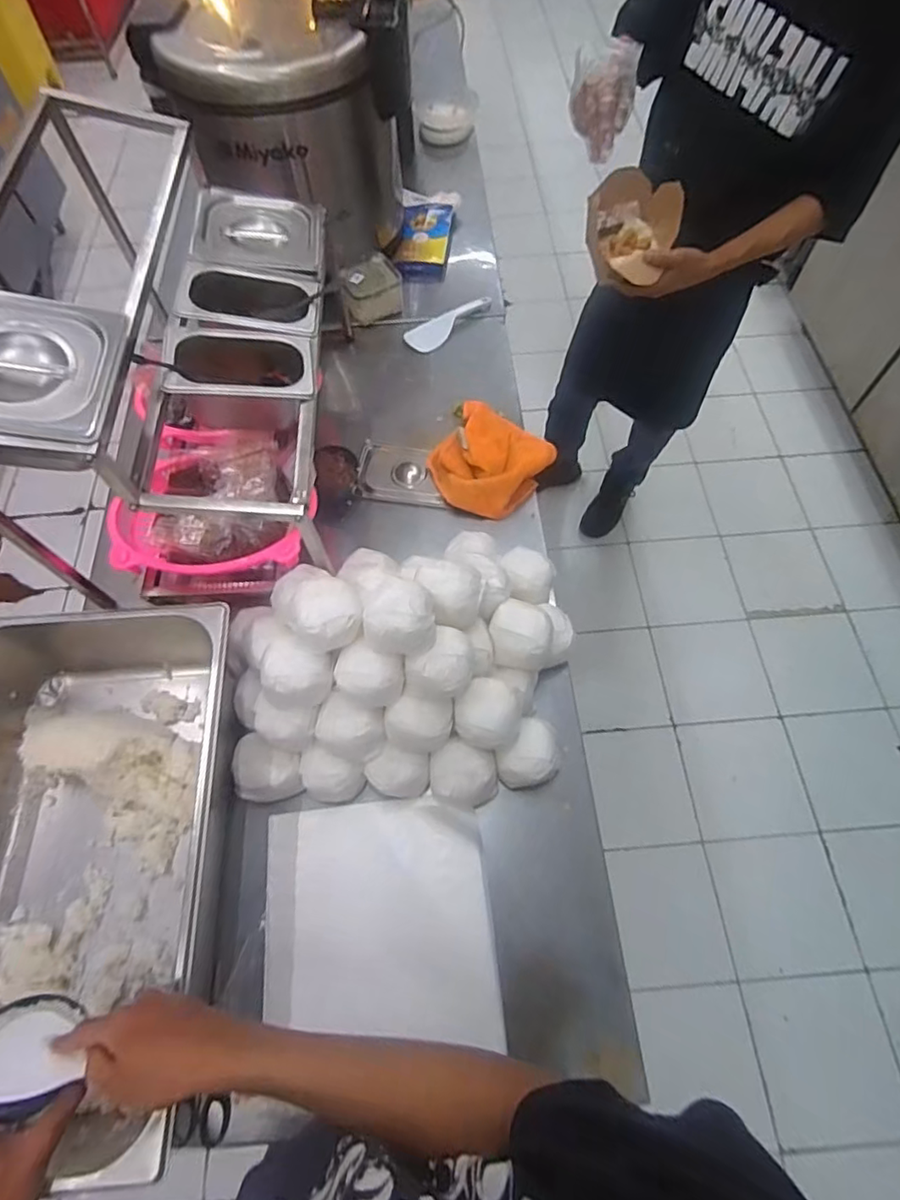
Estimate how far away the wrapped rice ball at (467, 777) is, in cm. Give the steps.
Endpoints: (460, 740), (460, 808)
True size ~ 8.3 cm
Apparent size = 808 - 740 = 68 px
Focal length ~ 580 px
Depth = focal length * true size / apparent size = 580 * 8.3 / 68 = 70.8 cm
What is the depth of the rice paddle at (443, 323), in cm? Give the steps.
Endpoints: (405, 344), (491, 301)
True size ~ 18.6 cm
Apparent size = sqrt((491 - 405)**2 + (344 - 301)**2) = 96 px
Depth = focal length * true size / apparent size = 580 * 18.6 / 96 = 112.4 cm
